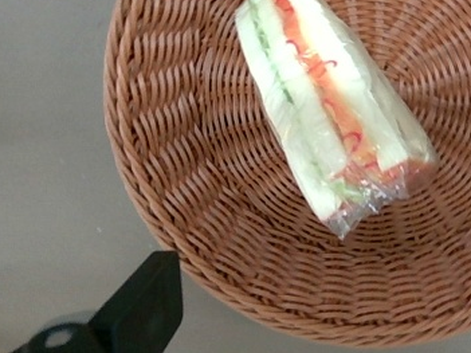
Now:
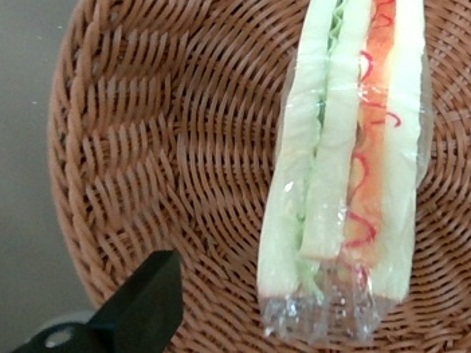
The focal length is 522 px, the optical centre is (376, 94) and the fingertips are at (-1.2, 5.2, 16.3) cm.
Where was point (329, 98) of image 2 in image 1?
[286, 84]
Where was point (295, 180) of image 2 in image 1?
[295, 143]
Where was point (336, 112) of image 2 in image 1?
[295, 88]
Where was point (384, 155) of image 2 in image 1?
[336, 87]
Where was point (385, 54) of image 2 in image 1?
[298, 30]
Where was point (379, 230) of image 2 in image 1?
[361, 130]
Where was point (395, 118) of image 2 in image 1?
[332, 62]
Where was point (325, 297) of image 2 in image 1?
[361, 193]
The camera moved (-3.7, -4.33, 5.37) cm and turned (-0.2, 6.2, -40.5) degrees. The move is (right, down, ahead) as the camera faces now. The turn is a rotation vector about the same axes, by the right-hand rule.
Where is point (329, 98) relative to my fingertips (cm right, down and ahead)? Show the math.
Match in image 1: (286, 84)
Lens distortion: small
Without the rotation = (286, 84) rotated by (0.2, -6.2, 40.5) degrees = (261, 5)
Disparity in y = 5 - 98 = -93 px
Pixels from centre = 5 - 94 = -89 px
Depth = (focal length × move down - pixels from centre × move ahead) / disparity = (522 × (-4.33) - (-89) × 5.37) / (-93) = (-2260.26 - (-477.93)) / (-93) = -1782.33 / (-93) = 19.2 cm
Right of the camera = (x - centre x) × depth / focal length = (329 - 376) × 19.2 / 522 = -1.7 cm
Down from the camera = (y - centre y) × depth / focal length = (98 - 94) × 19.2 / 522 = 0.1 cm
From the fingertips = (right, down, depth) - fingertips = (-1.7, 0.1, 19.2) - (-1.2, 5.2, 16.3) = (-0.5, -5.1, 2.9) cm
If I closed now, would that point be between the fingertips? no
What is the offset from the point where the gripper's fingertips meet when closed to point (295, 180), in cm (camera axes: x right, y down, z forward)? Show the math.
Match in image 1: (295, 143)
Lens distortion: small
Without the rotation = (295, 143) rotated by (0.2, -6.2, 40.5) degrees = (228, 57)
Disparity in y = 57 - 180 = -123 px
Pixels from centre = 57 - 94 = -37 px
Depth = (focal length × move down - pixels from centre × move ahead) / disparity = (522 × (-4.33) - (-37) × 5.37) / (-123) = (-2260.26 - (-198.69)) / (-123) = -2061.57 / (-123) = 16.8 cm
Right of the camera = (x - centre x) × depth / focal length = (295 - 376) × 16.8 / 522 = -2.6 cm
Down from the camera = (y - centre y) × depth / focal length = (180 - 94) × 16.8 / 522 = 2.8 cm
From the fingertips = (right, down, depth) - fingertips = (-2.6, 2.8, 16.8) - (-1.2, 5.2, 16.3) = (-1.4, -2.4, 0.5) cm
If I closed now, would that point be between the fingertips? no
